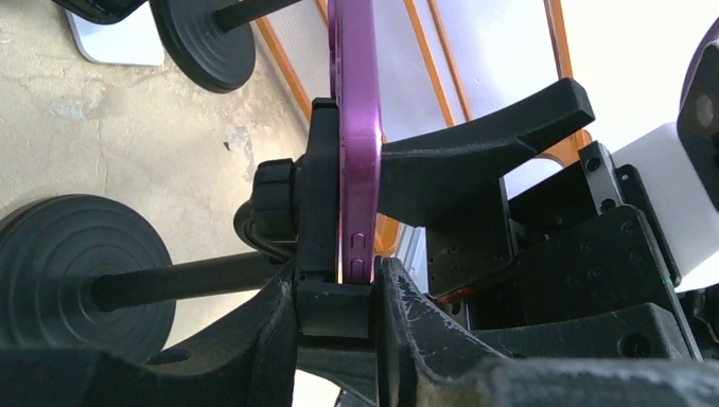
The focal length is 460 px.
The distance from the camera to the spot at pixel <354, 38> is 0.10 meters.
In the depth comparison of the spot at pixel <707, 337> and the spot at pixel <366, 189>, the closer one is the spot at pixel <366, 189>.
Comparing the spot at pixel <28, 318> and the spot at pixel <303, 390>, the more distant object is the spot at pixel <303, 390>.
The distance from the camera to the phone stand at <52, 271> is 0.23 meters.
